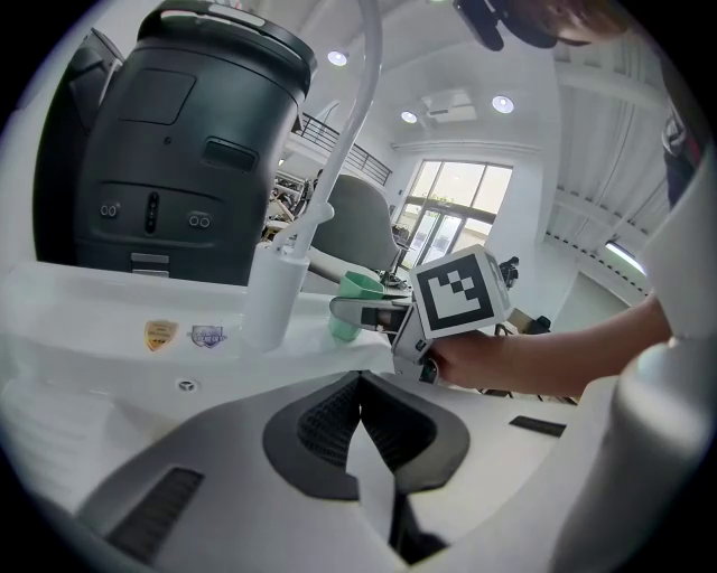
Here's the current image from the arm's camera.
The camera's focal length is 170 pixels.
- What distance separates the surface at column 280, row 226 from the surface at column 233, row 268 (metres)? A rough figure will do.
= 0.79
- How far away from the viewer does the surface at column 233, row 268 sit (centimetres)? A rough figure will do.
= 40
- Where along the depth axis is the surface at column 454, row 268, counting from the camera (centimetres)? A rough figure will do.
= 12
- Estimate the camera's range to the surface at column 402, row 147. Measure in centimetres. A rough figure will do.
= 502
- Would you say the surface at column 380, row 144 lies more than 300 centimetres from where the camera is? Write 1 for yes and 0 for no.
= 1
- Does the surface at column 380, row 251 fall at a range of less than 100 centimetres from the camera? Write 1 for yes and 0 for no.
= 1
